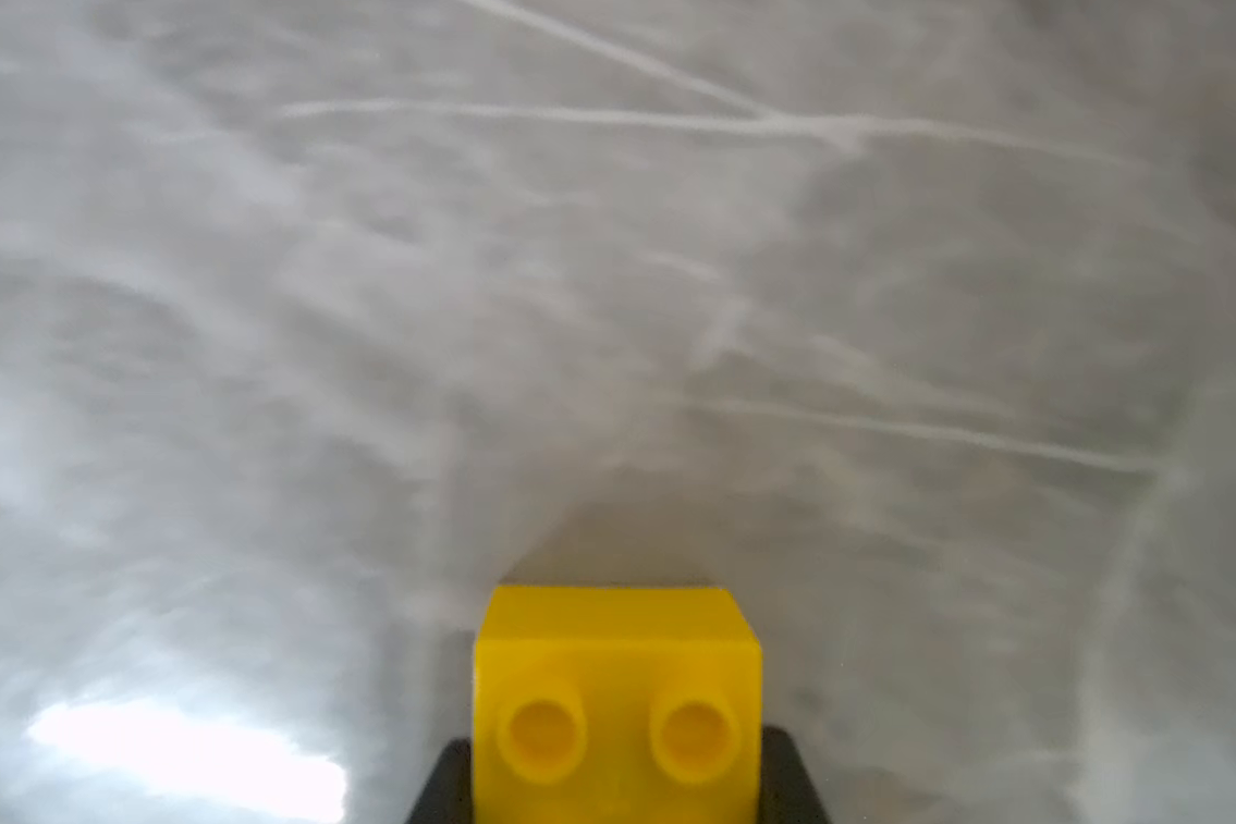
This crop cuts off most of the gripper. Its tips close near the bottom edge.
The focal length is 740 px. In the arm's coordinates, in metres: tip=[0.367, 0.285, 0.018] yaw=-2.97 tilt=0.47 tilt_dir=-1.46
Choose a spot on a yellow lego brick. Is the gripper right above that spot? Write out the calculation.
Yellow lego brick: at (614, 659)
Where the gripper would land: (576, 786)
Error right in the image ≈ 0.003 m
Error up in the image ≈ 0.021 m
Image right, in the arm's axes = (cos(yaw), sin(yaw)) = (cos(-2.97), sin(-2.97)) = (-0.985, -0.171)
Image up, in the arm's axes = (-sin(yaw), cos(yaw)) = (0.171, -0.985)
Move = error right * image right + error up * image up = 0.003 * (-0.985, -0.171) + 0.021 * (0.171, -0.985) = (0.001, -0.021) m
Target = tip + move = (0.367, 0.285) + (0.001, -0.021) = (0.368, 0.264) m
Distance to move = sqrt(0.001^2 + (-0.021)^2) = 0.021 m
Lined up (within 0.02 m)? 0.021 >= 0.02, so no
